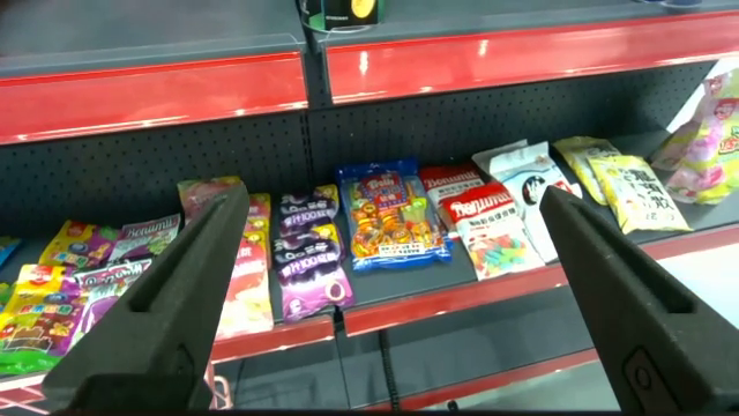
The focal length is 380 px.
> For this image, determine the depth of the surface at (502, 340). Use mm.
1007 millimeters or so.
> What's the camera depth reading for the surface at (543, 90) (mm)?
Estimated at 776 millimeters.
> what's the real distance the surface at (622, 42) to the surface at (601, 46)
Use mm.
That's roughly 22 millimeters.
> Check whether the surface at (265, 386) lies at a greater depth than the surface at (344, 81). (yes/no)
Yes
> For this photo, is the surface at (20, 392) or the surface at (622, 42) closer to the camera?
The surface at (622, 42) is nearer.
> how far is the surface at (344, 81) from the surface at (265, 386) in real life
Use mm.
824 millimeters or so.
